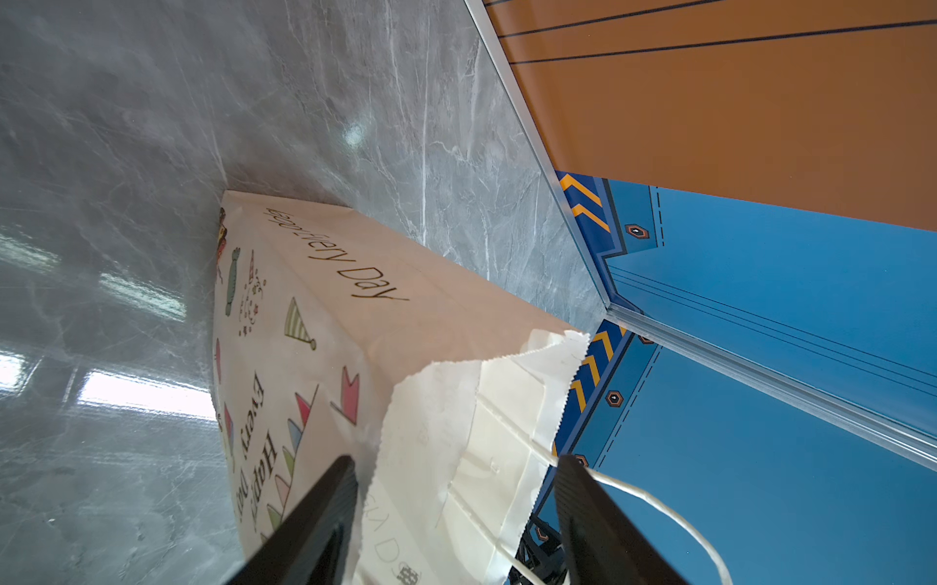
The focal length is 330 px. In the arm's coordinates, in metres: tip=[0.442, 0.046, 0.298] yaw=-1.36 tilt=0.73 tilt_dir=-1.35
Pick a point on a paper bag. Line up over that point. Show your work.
Paper bag: pixel (349, 318)
Going straight down, the gripper lands at: (239, 234)
Offset right in the picture ≈ -0.001 m
Offset up in the picture ≈ 0.023 m, ignoring height (the point only appears below the landing spot because of the viewpoint)
Picture right, in the arm's axes = (cos(yaw), sin(yaw)) = (cos(-1.36), sin(-1.36)) = (0.209, -0.978)
Picture up, in the arm's axes = (-sin(yaw), cos(yaw)) = (0.978, 0.209)
Move = offset right × picture right + offset up × picture up = -0.001 × (0.209, -0.978) + 0.023 × (0.978, 0.209) = (0.022, 0.006) m
New position = tip + move = (0.442, 0.046) + (0.022, 0.006) = (0.464, 0.052) m
Distance to move = √(0.022² + 0.006²) = 0.023 m
Lined up before the move (within 0.02 m)? 0.023 ≥ 0.02, so no
